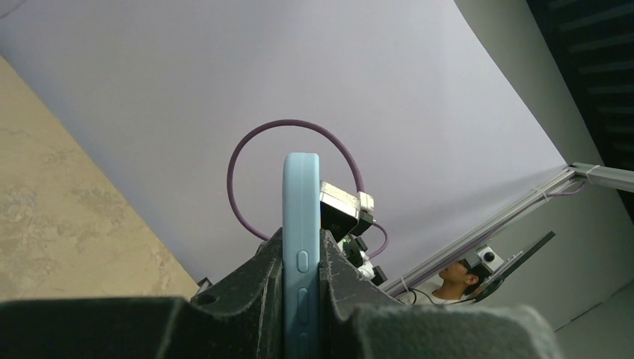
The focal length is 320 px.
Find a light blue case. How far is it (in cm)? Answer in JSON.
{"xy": [300, 192], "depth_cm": 10.8}
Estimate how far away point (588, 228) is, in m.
2.504
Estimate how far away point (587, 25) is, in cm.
190.5
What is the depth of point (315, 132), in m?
0.772
